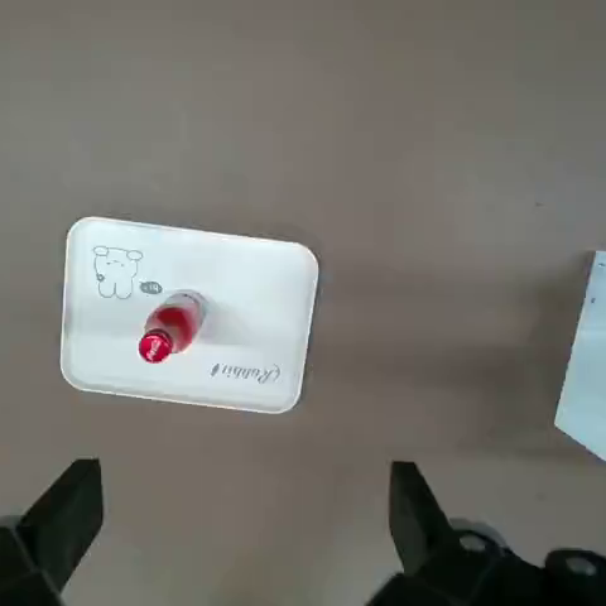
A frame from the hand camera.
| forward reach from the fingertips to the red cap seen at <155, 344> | 28.1 cm |
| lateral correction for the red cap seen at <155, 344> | left |
